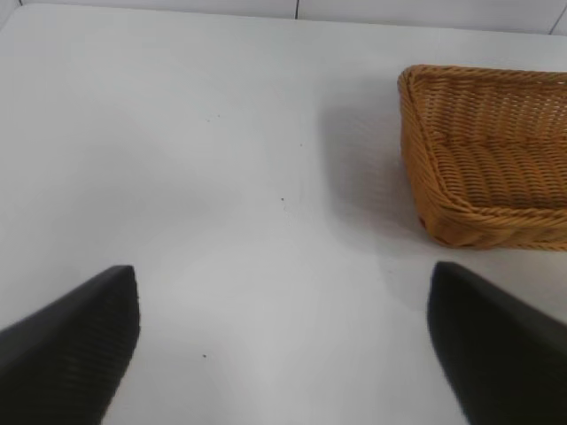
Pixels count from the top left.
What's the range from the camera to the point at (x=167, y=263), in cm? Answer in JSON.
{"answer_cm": 38.9}

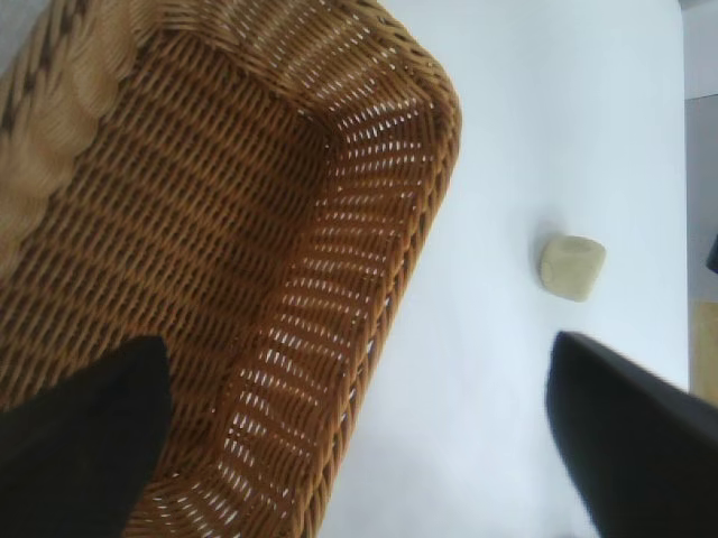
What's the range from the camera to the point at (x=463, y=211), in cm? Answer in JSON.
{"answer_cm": 46.1}

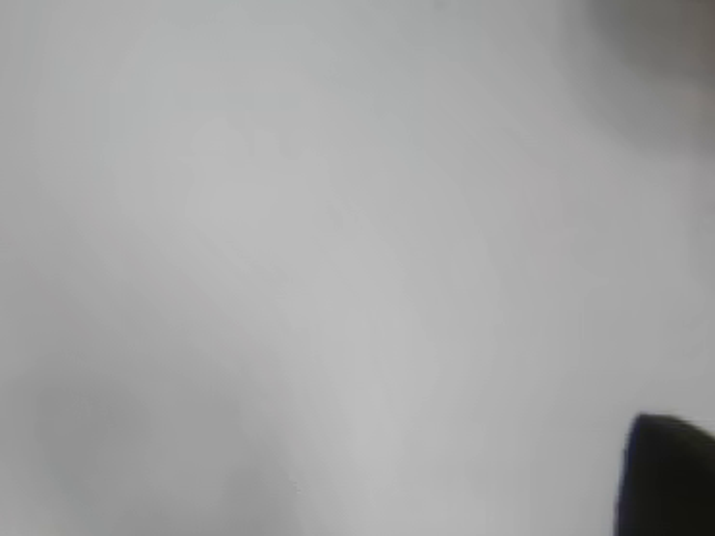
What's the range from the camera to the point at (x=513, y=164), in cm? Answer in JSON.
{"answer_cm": 32.4}

